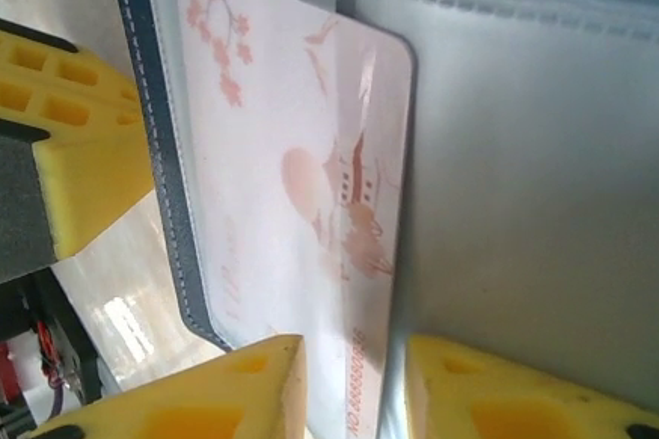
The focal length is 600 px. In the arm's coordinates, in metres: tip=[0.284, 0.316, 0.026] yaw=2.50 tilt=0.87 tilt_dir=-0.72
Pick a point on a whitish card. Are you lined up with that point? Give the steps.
Whitish card: pixel (302, 224)
Going straight down, the gripper lands at: (383, 346)
Offset right in the picture: about -0.019 m
Offset up in the picture: about 0.015 m
Picture right, in the arm's axes = (cos(yaw), sin(yaw)) = (cos(2.50), sin(2.50)) = (-0.801, 0.598)
Picture up, in the arm's axes = (-sin(yaw), cos(yaw)) = (-0.598, -0.801)
Move = offset right * picture right + offset up * picture up = -0.019 * (-0.801, 0.598) + 0.015 * (-0.598, -0.801) = (0.006, -0.023) m
Goal = tip + move = (0.284, 0.316) + (0.006, -0.023) = (0.290, 0.293) m
Distance to move = sqrt(0.006^2 + (-0.023)^2) = 0.024 m
Lined up (within 0.02 m)? 0.024 >= 0.02, so no
